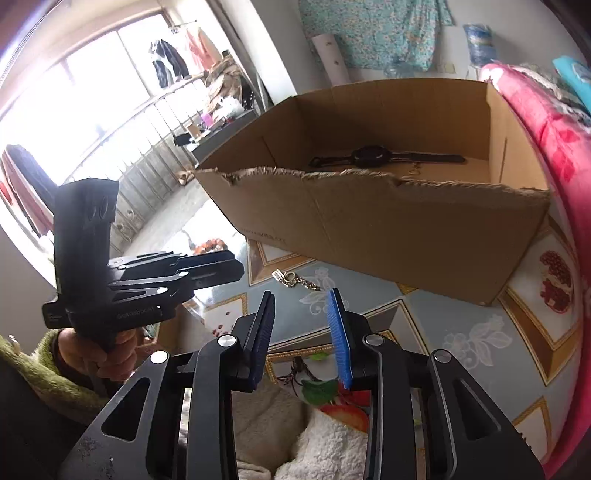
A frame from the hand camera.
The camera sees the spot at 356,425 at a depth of 0.112 m.
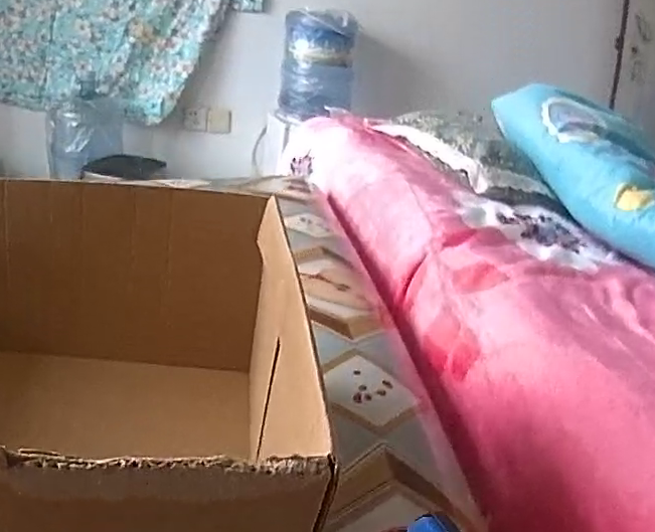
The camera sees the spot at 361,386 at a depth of 0.372 m.
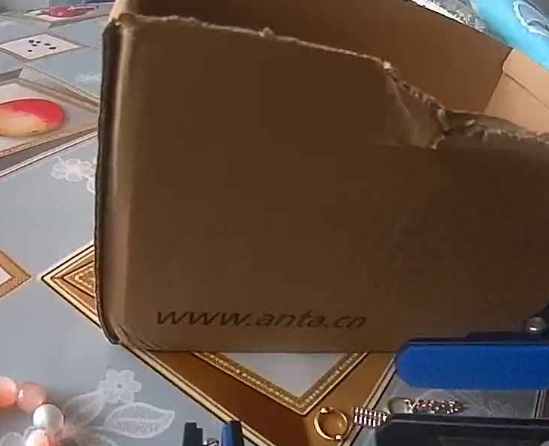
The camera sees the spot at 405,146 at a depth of 0.116 m.
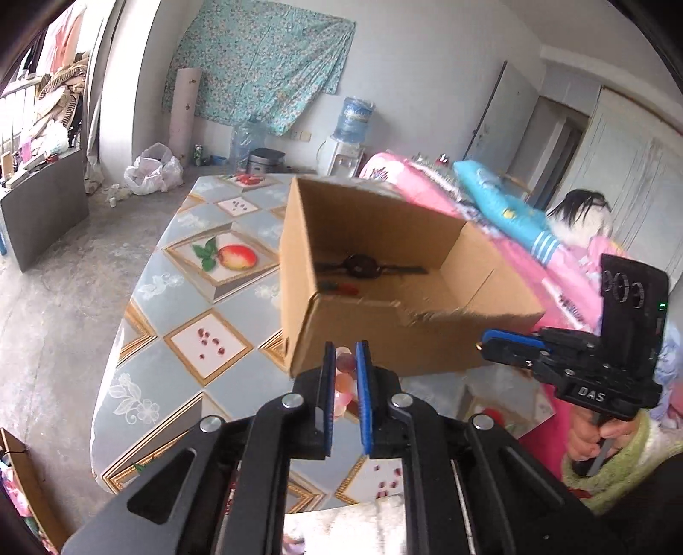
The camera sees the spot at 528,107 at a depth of 1.919 m.
